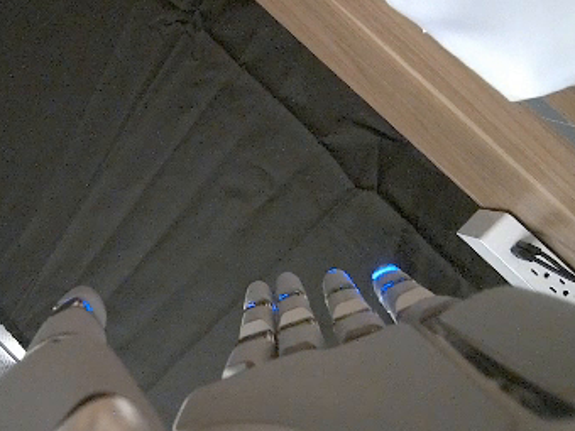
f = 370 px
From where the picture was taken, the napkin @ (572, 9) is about 204 mm away.
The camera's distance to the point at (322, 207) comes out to 711 mm.
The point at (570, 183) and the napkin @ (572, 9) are 241 mm apart.
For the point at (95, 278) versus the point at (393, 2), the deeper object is the point at (95, 278).
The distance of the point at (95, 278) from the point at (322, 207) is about 501 mm.
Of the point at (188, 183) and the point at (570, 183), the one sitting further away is the point at (188, 183).
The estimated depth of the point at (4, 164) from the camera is 737 mm.
